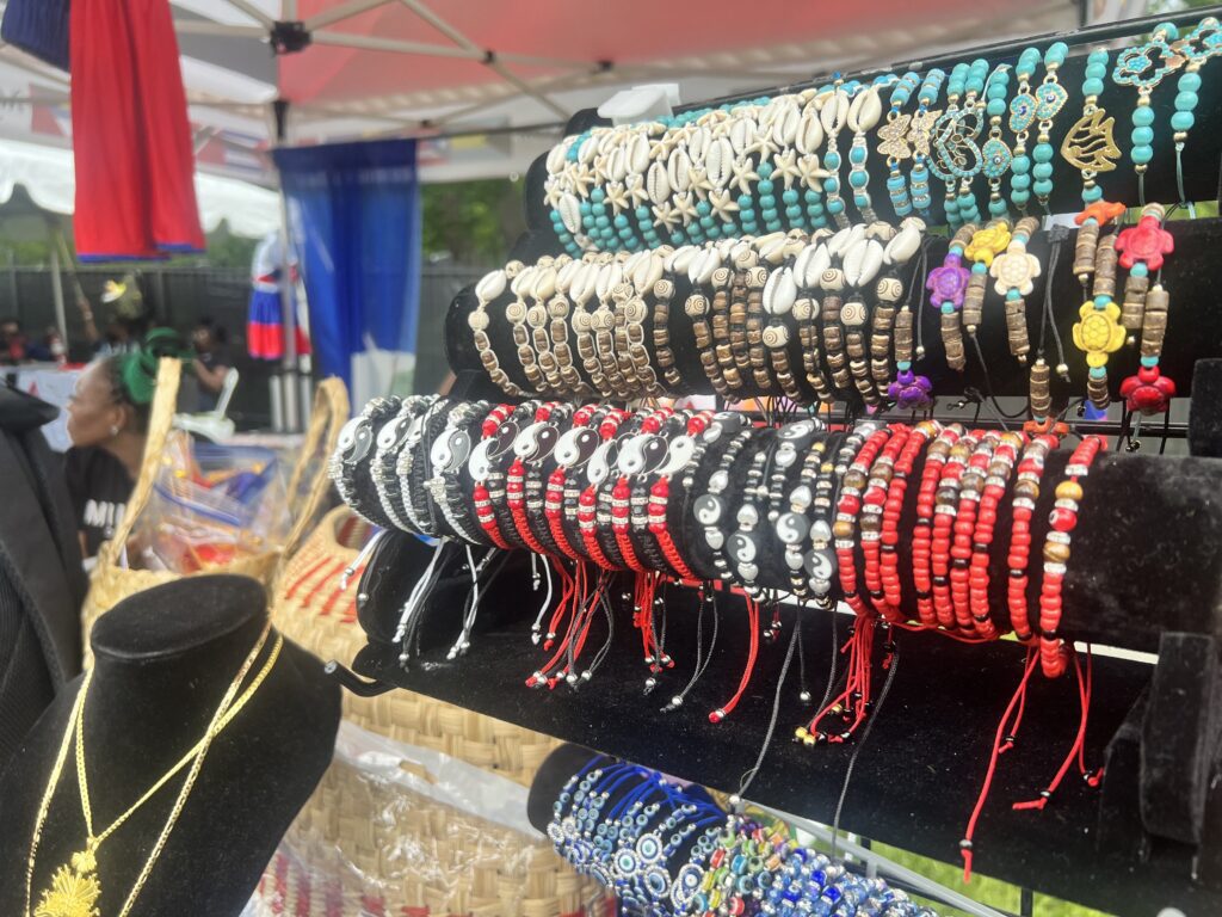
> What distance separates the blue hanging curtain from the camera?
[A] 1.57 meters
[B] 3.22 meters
[B]
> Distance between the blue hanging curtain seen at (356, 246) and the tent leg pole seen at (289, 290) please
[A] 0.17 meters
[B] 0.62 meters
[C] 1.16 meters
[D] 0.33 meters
[D]
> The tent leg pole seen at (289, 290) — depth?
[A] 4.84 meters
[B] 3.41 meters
[B]
